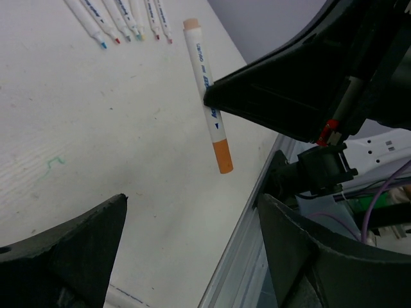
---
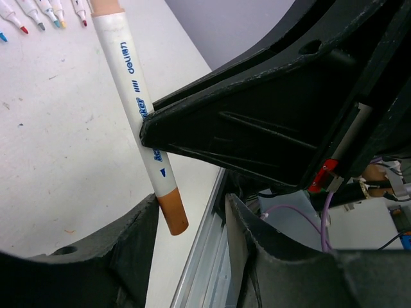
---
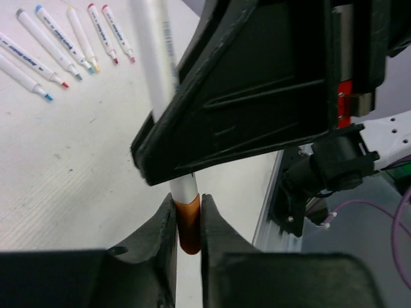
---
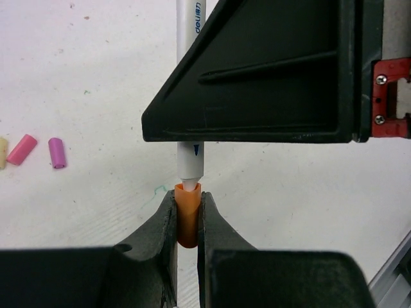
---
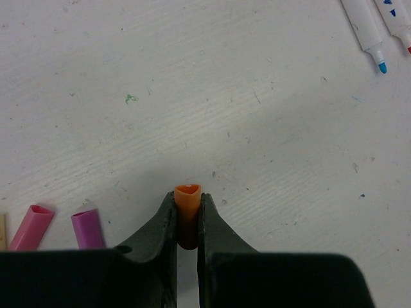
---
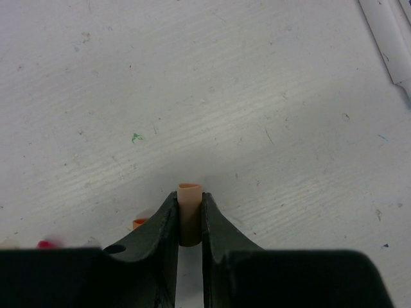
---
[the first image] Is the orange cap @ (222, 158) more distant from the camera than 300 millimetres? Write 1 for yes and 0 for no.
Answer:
0
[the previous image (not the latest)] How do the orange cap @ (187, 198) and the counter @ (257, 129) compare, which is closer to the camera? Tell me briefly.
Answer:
It's the orange cap.
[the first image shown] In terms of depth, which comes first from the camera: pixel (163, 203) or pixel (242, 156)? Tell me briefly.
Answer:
Pixel (163, 203), it seems.
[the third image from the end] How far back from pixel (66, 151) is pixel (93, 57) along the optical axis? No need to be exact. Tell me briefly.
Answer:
Roughly 58 millimetres farther from the camera.
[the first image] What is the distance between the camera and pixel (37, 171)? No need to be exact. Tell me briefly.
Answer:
Roughly 224 millimetres.
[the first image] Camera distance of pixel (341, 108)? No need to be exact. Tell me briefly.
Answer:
It's about 159 millimetres away.
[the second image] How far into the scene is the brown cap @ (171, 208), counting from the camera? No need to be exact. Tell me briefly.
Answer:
Around 136 millimetres.
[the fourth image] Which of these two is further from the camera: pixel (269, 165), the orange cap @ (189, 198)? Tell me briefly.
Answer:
The more distant is pixel (269, 165).
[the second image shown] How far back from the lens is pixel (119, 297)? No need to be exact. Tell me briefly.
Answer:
Its depth is about 70 millimetres.
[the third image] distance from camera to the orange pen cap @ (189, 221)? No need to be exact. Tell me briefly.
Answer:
Its depth is about 117 millimetres.
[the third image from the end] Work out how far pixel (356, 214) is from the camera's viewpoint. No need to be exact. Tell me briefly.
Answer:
347 millimetres or so.
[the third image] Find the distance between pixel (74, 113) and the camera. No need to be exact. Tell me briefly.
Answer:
Looks like 299 millimetres.
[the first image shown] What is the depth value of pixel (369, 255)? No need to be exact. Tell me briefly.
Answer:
Roughly 61 millimetres from the viewpoint.
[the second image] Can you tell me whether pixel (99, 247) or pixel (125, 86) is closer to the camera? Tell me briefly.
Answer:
Should be pixel (99, 247).
